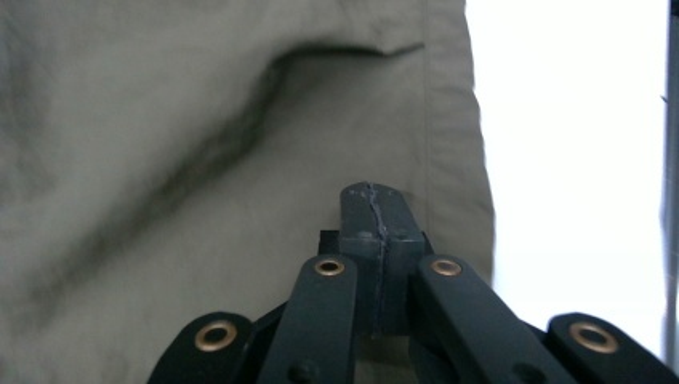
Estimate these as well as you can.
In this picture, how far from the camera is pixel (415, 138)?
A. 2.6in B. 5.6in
B
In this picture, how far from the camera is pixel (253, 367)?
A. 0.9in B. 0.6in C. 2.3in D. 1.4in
C
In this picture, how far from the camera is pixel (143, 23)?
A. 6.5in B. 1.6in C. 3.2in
A
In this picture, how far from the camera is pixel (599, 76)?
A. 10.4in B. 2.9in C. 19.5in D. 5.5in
D
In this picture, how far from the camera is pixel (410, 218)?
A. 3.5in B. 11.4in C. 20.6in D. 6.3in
A
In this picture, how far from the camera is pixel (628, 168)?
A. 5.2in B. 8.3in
A
